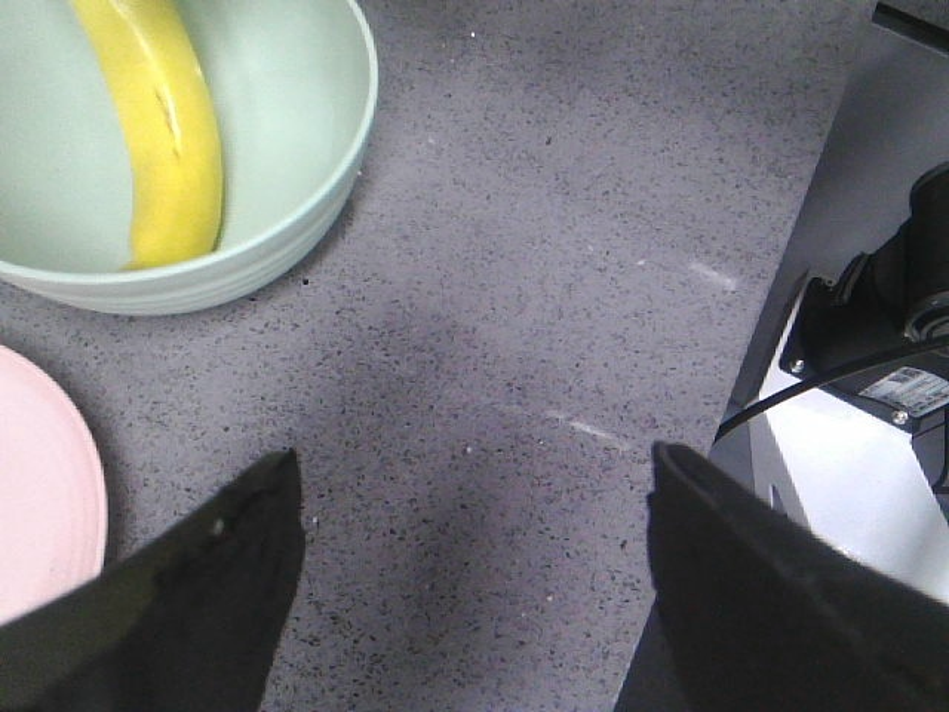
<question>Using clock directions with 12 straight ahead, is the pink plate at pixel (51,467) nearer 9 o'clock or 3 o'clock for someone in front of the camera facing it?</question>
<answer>3 o'clock</answer>
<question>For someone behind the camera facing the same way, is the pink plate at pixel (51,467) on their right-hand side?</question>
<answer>no</answer>
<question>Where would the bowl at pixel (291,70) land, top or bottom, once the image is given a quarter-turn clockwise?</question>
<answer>top</answer>
